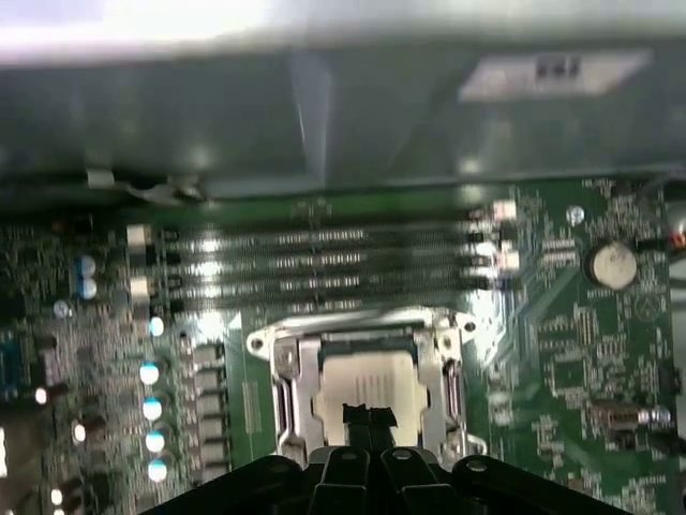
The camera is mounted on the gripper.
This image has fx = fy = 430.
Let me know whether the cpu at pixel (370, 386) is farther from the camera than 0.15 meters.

yes

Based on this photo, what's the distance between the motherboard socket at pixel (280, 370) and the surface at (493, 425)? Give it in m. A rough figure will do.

0.10

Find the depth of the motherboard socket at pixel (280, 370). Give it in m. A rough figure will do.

0.18

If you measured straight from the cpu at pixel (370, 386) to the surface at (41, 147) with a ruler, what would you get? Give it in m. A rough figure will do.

0.14

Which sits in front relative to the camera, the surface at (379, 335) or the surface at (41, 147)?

surface at (41, 147)

